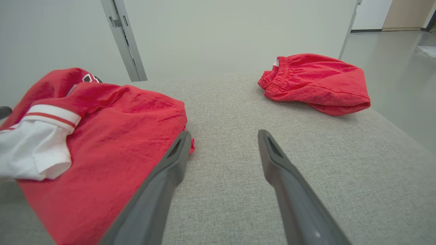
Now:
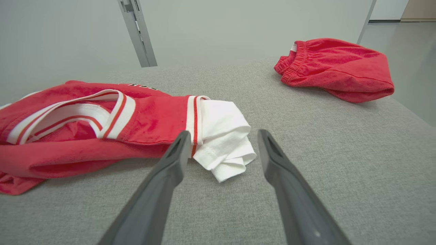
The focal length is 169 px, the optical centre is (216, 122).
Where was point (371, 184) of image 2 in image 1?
[349, 199]
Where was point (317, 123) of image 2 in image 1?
[298, 137]
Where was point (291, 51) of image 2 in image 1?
[274, 66]
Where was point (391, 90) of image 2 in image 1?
[367, 103]
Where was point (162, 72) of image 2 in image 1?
[149, 87]
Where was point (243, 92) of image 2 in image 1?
[228, 107]
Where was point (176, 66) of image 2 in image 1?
[164, 82]
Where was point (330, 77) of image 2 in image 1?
[310, 92]
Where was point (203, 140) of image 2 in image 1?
hidden
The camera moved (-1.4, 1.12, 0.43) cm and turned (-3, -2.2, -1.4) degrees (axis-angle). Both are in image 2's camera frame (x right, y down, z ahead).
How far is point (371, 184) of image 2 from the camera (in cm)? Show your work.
Same point in image 1: (349, 199)
Lens distortion: too large to triangulate
Depth by eye ≈ 16.8 cm
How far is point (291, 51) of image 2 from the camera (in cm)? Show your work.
Same point in image 1: (274, 66)
Lens distortion: small
With the camera's turn undone = (274, 66) rotated by (3, 2.2, 1.4) degrees = (284, 57)
Parallax in x = 284 - 291 = -7 px, too small to triangulate
Depth by eye ≈ 35.0 cm
